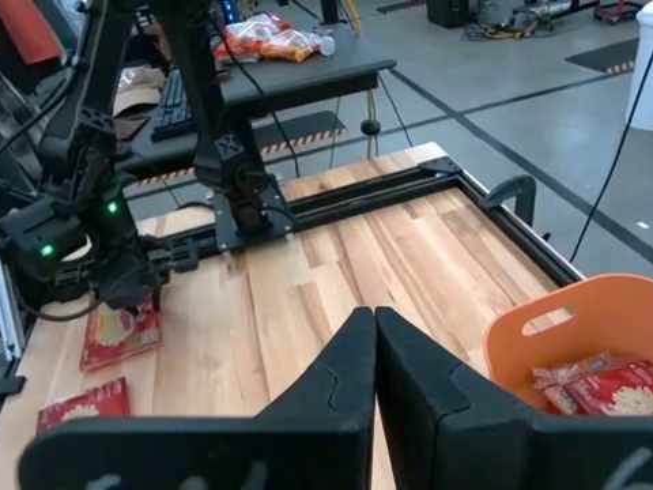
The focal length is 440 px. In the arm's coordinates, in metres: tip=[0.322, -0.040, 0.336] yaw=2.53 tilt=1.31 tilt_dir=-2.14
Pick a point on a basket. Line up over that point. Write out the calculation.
Basket: at (633, 319)
Spot straight below the gripper: below the image
Error right in the image ≈ 0.235 m
Error up in the image ≈ 0.220 m
Image right, in the arm's axes = (cos(yaw), sin(yaw)) = (cos(2.53), sin(2.53)) = (-0.819, 0.574)
Image up, in the arm's axes = (-sin(yaw), cos(yaw)) = (-0.574, -0.819)
Move = error right × image right + error up × image up = 0.235 × (-0.819, 0.574) + 0.220 × (-0.574, -0.819) = (-0.319, -0.045) m
Goal = tip + move = (0.322, -0.040) + (-0.319, -0.045) = (0.003, -0.085) m
Distance to move = √((-0.319)² + (-0.045)²) = 0.322 m
Lined up to begin with (within 0.02 m)? 0.322 ≥ 0.02, so no
